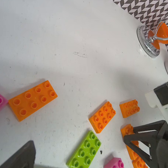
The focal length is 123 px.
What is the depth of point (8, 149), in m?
0.157
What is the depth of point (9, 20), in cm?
22.0
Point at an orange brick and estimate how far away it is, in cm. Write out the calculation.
Location: (33, 100)
Endpoints: (27, 90), (38, 109)
Apparent size = sqrt((38 - 27)**2 + (109 - 90)**2) = 22 px
True size ~ 3.2 cm
Distance from the camera = focal length * true size / apparent size = 123 * 3.2 / 22 = 17.9 cm
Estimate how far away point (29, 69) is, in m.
0.209
